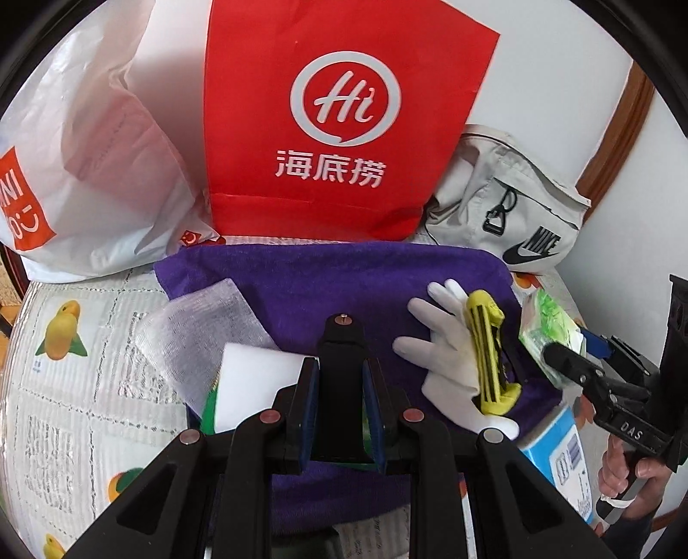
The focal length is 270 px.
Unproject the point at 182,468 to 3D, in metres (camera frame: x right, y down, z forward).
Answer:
(-0.043, 0.046, 0.051)

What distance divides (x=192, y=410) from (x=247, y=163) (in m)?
0.197

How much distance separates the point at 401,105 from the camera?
0.552ft

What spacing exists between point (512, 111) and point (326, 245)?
1.259 ft

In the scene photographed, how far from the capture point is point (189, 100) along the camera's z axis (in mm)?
191

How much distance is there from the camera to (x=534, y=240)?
29.3 cm

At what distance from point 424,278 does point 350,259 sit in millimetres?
91

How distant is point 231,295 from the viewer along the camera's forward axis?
0.184 metres

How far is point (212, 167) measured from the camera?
0.196 metres

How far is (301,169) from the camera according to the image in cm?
21.0

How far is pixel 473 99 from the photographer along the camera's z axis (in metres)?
0.162

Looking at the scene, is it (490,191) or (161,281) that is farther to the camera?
(490,191)

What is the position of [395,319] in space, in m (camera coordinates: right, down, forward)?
(0.052, 0.020, 0.243)

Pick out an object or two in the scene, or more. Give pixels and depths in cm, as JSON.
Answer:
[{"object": "white knit glove", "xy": [447, 344], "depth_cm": 21.2}, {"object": "black block", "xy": [342, 378], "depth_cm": 11.9}]

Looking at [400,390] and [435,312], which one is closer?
[400,390]

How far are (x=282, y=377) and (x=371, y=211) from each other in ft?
0.620

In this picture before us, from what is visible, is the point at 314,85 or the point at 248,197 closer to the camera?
the point at 314,85

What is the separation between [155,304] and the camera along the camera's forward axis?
0.196 metres
